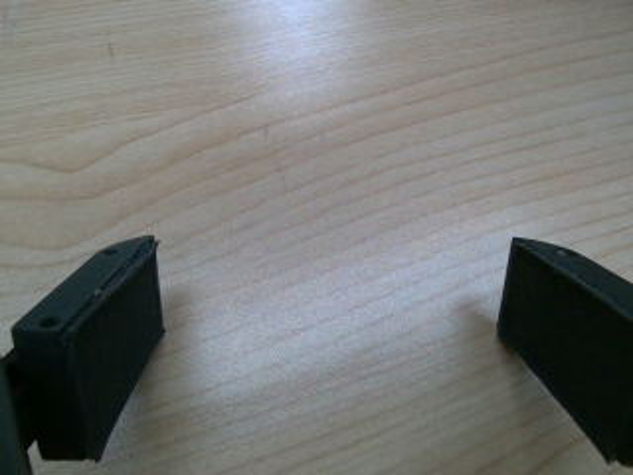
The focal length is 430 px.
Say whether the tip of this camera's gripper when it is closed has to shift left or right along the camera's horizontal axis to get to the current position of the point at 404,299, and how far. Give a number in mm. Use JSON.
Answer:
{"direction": "right", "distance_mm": 18}

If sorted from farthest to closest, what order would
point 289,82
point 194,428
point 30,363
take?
1. point 289,82
2. point 194,428
3. point 30,363

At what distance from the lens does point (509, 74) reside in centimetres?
14.7

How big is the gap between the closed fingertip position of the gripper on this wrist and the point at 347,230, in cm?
1.1

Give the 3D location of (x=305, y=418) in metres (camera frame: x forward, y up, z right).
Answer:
(0.094, -0.040, -0.002)

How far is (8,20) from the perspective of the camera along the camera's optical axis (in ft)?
0.489

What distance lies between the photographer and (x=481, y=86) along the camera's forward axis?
0.472 ft

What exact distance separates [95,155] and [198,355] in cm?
6.9

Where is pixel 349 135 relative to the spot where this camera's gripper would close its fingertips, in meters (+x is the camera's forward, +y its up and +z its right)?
(0.017, 0.039, 0.007)

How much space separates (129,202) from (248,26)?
0.080 metres

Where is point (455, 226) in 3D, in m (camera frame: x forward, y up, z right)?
(0.119, 0.003, 0.038)

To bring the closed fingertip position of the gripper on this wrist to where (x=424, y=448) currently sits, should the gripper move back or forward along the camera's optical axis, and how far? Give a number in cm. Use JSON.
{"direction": "back", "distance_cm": 2.2}

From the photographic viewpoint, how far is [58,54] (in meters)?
0.142

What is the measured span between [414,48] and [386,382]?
0.113 metres

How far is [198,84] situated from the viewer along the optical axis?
0.138m

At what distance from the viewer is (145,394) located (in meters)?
0.094

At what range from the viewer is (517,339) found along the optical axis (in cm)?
9.8

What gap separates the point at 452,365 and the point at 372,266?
0.098ft

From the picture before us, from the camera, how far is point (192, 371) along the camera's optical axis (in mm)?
97

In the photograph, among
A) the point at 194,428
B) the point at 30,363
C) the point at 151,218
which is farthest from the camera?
the point at 151,218

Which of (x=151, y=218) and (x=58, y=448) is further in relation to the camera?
(x=151, y=218)

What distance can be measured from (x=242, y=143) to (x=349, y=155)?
3.2cm

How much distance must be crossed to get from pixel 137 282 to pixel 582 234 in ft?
0.372

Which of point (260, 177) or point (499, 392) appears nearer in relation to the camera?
point (499, 392)

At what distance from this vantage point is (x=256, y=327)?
4.03 inches

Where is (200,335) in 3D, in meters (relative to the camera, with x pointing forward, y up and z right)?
(0.101, -0.023, -0.028)

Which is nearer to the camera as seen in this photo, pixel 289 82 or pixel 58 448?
pixel 58 448
